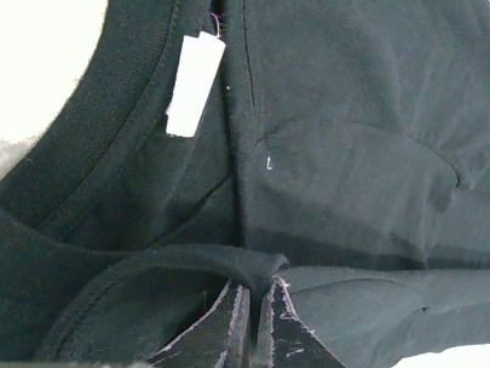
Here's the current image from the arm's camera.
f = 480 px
max dimension of the white label seen at (x=200, y=57) (inches): 1.4
viewer distance to the white label seen at (x=200, y=57) (inches): 6.1
the black cloth seen at (x=376, y=144) distance from viewpoint (inches): 10.4
